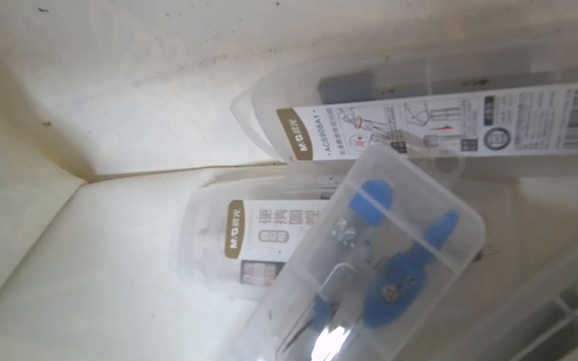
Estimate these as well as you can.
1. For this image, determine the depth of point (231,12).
135 mm
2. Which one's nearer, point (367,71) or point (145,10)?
Point (367,71)
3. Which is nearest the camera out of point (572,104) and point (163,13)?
Point (572,104)
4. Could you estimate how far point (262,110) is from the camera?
142 mm
